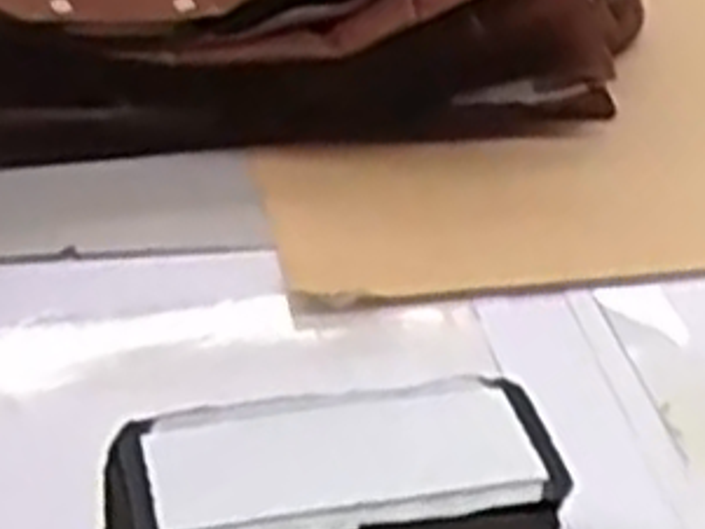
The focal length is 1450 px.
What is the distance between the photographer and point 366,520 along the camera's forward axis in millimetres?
547

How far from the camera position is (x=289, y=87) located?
2.778 feet

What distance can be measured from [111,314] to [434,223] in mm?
199

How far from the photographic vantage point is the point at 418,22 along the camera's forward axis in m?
0.81

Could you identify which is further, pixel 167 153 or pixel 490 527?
pixel 167 153

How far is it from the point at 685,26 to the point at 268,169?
0.28 meters

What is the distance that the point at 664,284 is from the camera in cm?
77.7

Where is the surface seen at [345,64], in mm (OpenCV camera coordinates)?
(-4, -115, 829)

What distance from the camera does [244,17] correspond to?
84.2cm

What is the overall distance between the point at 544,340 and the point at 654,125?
0.23 meters

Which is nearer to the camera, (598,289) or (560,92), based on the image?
(598,289)

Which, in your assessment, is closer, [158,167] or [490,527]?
[490,527]

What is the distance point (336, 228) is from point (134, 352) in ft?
0.47

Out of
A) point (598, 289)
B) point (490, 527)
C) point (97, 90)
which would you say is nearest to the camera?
point (490, 527)

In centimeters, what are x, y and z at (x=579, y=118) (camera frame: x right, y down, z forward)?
(13.8, -9.0, 89.4)

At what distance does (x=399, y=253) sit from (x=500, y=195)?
0.237 feet

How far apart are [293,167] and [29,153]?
164mm

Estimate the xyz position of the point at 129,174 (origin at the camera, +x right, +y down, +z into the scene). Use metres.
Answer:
(-0.136, -0.055, 0.882)

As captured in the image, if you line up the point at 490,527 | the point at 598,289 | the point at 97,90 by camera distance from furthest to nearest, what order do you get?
the point at 97,90
the point at 598,289
the point at 490,527

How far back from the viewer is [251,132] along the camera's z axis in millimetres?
878

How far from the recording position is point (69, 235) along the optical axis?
2.703 ft

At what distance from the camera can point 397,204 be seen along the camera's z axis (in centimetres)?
86.5

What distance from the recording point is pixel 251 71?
850mm
